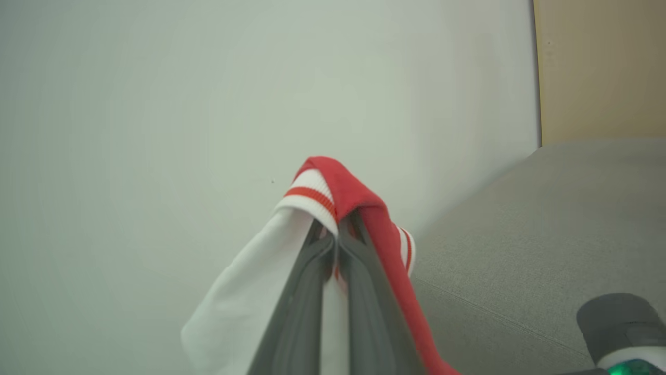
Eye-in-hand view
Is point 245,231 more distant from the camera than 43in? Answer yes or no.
no

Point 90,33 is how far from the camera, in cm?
36cm

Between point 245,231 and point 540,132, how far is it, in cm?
158cm

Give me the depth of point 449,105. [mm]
865mm

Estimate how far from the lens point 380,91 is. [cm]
69cm

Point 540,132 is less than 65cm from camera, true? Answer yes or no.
no

